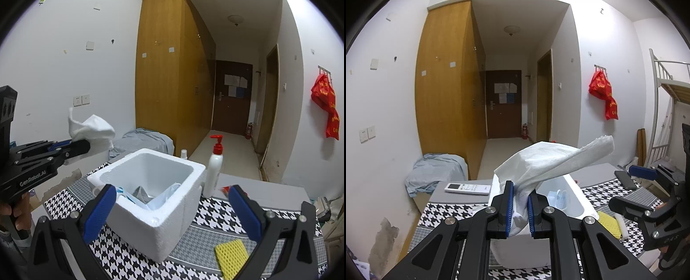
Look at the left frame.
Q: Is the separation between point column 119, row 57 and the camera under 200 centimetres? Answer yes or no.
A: yes
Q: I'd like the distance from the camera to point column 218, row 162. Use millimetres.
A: Point column 218, row 162 sits about 354 millimetres away.
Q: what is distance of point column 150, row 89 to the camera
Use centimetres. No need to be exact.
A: I'd estimate 150 centimetres.
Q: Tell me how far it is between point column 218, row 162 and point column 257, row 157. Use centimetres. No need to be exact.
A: Somewhere around 249 centimetres.
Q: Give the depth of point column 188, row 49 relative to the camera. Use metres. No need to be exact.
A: Looks like 1.40 metres.
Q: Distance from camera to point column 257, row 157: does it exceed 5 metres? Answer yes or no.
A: no
